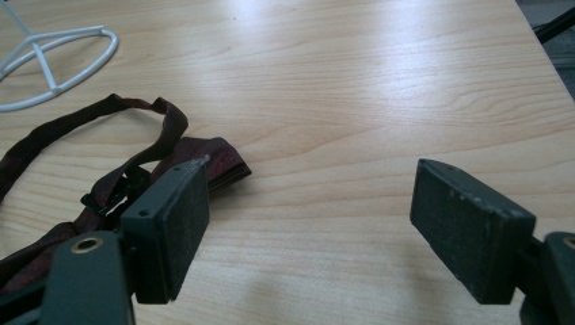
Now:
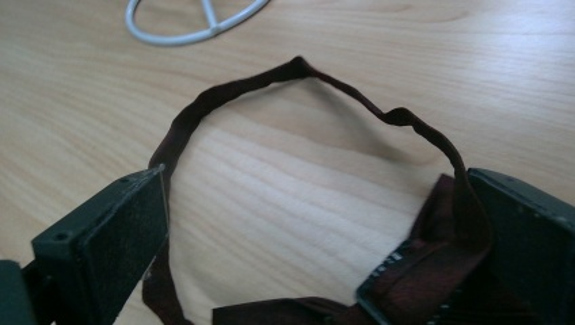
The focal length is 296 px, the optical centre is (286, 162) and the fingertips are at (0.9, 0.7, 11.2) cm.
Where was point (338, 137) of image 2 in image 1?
[140, 137]
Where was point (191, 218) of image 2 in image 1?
[13, 218]
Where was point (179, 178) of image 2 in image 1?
[10, 195]
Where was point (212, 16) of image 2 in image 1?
[52, 81]
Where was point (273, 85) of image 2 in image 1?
[100, 118]
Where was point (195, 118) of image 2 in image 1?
[32, 150]
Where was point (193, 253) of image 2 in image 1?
[9, 241]
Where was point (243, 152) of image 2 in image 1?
[65, 165]
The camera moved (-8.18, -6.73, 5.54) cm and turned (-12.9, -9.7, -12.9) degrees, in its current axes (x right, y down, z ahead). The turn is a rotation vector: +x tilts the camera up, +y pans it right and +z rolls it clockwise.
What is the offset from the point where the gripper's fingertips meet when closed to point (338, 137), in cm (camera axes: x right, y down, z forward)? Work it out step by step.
In image 1: (140, 137)
Lens distortion: small
Without the rotation = (140, 137) rotated by (12.9, 9.7, 12.9) degrees = (208, 45)
Parallax in x = 208 - 338 = -130 px
Pixels from centre = 208 - 286 = -78 px
Depth = (focal length * move right - pixels from centre * move ahead) / parallax = (296 * (-8.18) - (-78) * 5.54) / (-130) = (-2421.28 - (-432.12)) / (-130) = -1989.16 / (-130) = 15.3 cm
Right of the camera = (x - centre x) * depth / focal length = (338 - 286) * 15.3 / 296 = 2.7 cm
Down from the camera = (y - centre y) * depth / focal length = (137 - 162) * 15.3 / 296 = -1.3 cm
From the fingertips = (right, down, depth) - fingertips = (2.7, -1.3, 15.3) - (0.9, 0.7, 11.2) = (1.8, -2.0, 4.1) cm
Between the fingers? no
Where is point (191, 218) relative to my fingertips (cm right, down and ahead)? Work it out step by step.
In image 1: (13, 218)
Lens distortion: small
Without the rotation = (13, 218) rotated by (12.9, 9.7, 12.9) degrees = (95, 99)
Parallax in y = 99 - 218 = -119 px
Pixels from centre = 99 - 162 = -63 px
Depth = (focal length * move down - pixels from centre * move ahead) / parallax = (296 * (-6.73) - (-63) * 5.54) / (-119) = (-1992.08 - (-349.02)) / (-119) = -1643.06 / (-119) = 13.8 cm
Right of the camera = (x - centre x) * depth / focal length = (191 - 286) * 13.8 / 296 = -4.4 cm
Down from the camera = (y - centre y) * depth / focal length = (218 - 162) * 13.8 / 296 = 2.6 cm
From the fingertips = (right, down, depth) - fingertips = (-4.4, 2.6, 13.8) - (0.9, 0.7, 11.2) = (-5.3, 1.9, 2.6) cm
Between the fingers? no
